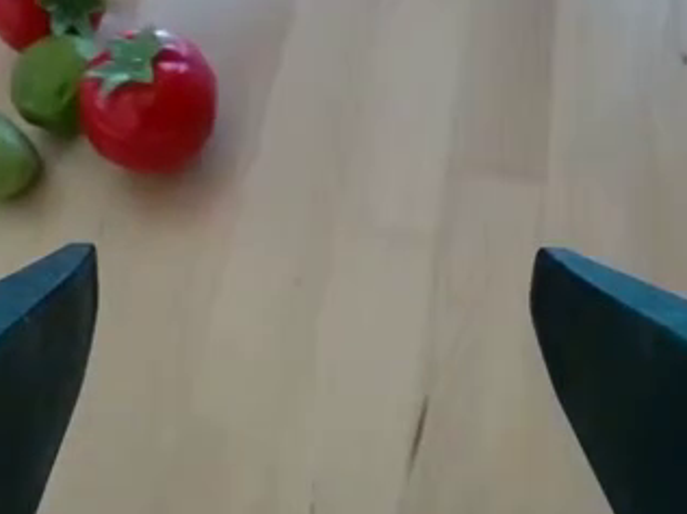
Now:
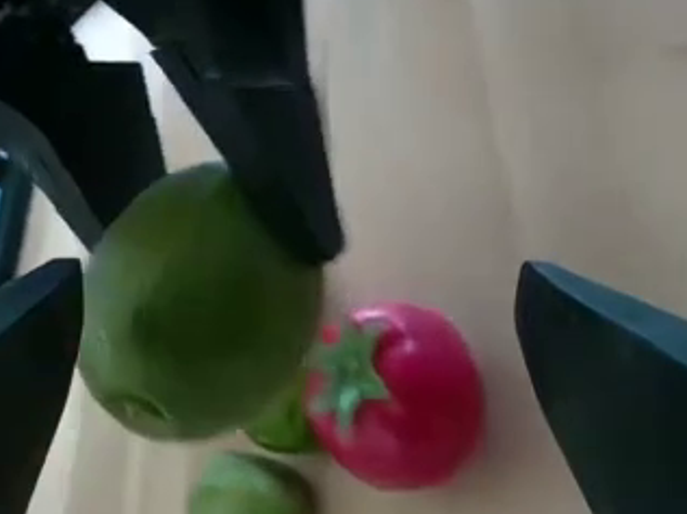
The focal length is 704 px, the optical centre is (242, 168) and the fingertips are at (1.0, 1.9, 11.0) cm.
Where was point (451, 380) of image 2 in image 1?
[197, 99]
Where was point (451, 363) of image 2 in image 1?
[203, 90]
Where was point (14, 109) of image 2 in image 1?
out of view
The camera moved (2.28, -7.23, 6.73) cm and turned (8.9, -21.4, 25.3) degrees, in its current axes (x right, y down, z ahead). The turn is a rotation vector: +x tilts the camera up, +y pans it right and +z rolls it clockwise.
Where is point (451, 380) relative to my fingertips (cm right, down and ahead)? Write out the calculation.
Same point in image 1: (197, 99)
Lens distortion: small
With the camera's turn undone = (197, 99) rotated by (-8.9, 21.4, -25.3) degrees = (456, 173)
Disparity in y = 173 − 380 = -207 px
Pixels from centre = 173 − 168 = 5 px
Depth = (focal length × move down − pixels from centre × move ahead) / disparity = (704 × (-7.23) − 5 × 6.73) / (-207) = (-5089.92 − 33.65) / (-207) = -5123.57 / (-207) = 24.8 cm
Right of the camera = (x − centre x) × depth / focal length = (451 − 242) × 24.8 / 704 = 7.4 cm
Down from the camera = (y − centre y) × depth / focal length = (380 − 168) × 24.8 / 704 = 7.5 cm
From the fingertips = (right, down, depth) − fingertips = (7.4, 7.5, 24.8) − (1.0, 1.9, 11.0) = (6.4, 5.6, 13.8) cm
Between the fingers? no
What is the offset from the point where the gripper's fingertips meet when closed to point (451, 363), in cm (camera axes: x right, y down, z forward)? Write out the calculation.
Same point in image 1: (203, 90)
Lens distortion: small
With the camera's turn undone = (203, 90) rotated by (-8.9, 21.4, -25.3) degrees = (458, 162)
Disparity in y = 162 − 363 = -201 px
Pixels from centre = 162 − 168 = -6 px
Depth = (focal length × move down − pixels from centre × move ahead) / disparity = (704 × (-7.23) − (-6) × 6.73) / (-201) = (-5089.92 − (-40.38)) / (-201) = -5049.54 / (-201) = 25.1 cm
Right of the camera = (x − centre x) × depth / focal length = (451 − 242) × 25.1 / 704 = 7.5 cm
Down from the camera = (y − centre y) × depth / focal length = (363 − 168) × 25.1 / 704 = 7.0 cm
From the fingertips = (right, down, depth) − fingertips = (7.5, 7.0, 25.1) − (1.0, 1.9, 11.0) = (6.5, 5.1, 14.1) cm
Between the fingers? no
